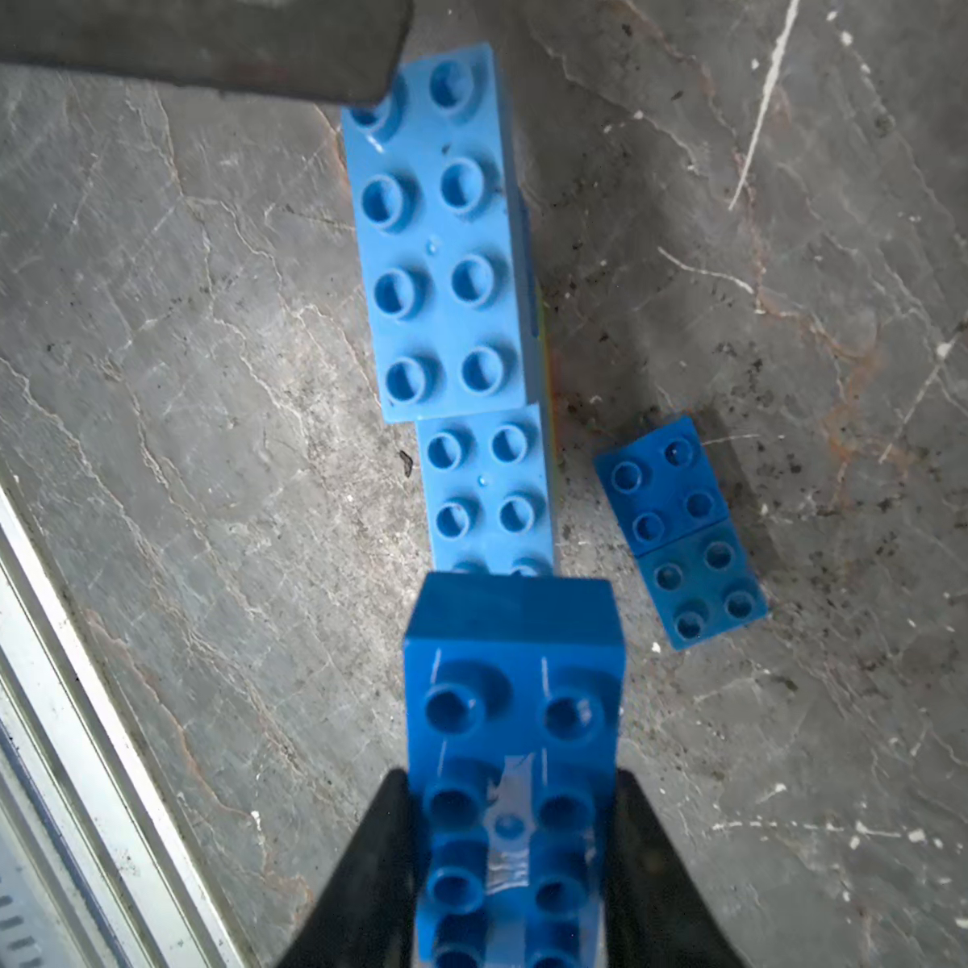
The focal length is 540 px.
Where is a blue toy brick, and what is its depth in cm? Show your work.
Pixel: (431, 159)
Edge pixels: (359, 246), (523, 223)
Size in pixels = √((523 − 359)² + (246 − 223)²) = 166 px
Physical size ≈ 3.5 cm
Depth = focal length × physical size ÷ size in pixels = 540 × 3.5 ÷ 166 = 11.4 cm
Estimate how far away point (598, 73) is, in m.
0.167
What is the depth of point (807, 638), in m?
0.187
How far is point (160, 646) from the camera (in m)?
0.227
